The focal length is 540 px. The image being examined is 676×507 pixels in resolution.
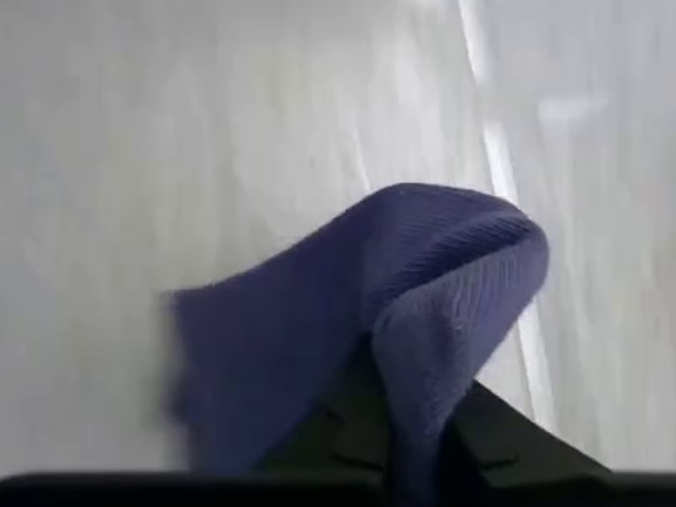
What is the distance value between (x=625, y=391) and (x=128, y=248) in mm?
180

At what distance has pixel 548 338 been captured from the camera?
188 millimetres

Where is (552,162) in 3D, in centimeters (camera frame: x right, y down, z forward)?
(7.7, -3.3, 19.4)

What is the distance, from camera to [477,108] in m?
0.194

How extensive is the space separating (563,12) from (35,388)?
0.228m

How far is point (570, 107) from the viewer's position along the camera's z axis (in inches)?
7.70

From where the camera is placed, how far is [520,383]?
187 millimetres

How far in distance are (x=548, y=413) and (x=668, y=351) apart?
0.049 metres

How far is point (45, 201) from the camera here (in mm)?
183

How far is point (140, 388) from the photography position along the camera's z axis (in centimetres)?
18.0

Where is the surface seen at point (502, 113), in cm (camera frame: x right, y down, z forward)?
(5.9, -5.0, 19.4)

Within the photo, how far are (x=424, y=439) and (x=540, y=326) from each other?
13.3 cm

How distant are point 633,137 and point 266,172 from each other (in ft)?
0.438

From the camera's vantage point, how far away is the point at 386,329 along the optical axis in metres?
0.084

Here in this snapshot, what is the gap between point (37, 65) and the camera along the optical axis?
186 mm

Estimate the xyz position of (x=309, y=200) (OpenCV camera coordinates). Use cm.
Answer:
(-1.0, -1.8, 18.8)

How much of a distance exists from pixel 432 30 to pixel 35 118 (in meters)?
0.142

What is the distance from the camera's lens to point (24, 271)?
18.1cm
